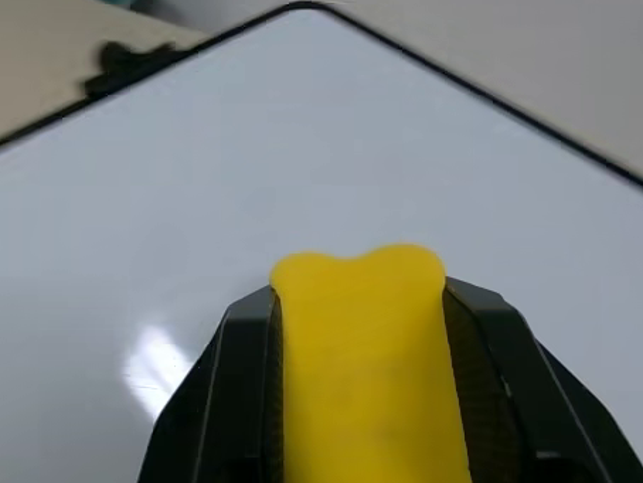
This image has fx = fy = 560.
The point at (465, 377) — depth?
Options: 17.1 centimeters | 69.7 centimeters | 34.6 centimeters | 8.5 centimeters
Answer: 8.5 centimeters
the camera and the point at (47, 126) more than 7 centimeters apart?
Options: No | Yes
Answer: Yes
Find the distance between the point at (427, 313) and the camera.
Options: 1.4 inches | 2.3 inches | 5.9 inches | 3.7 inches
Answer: 3.7 inches
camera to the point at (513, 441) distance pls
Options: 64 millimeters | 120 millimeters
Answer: 64 millimeters
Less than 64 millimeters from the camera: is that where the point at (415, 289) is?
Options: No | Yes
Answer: No
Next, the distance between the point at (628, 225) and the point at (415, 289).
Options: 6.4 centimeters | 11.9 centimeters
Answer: 6.4 centimeters
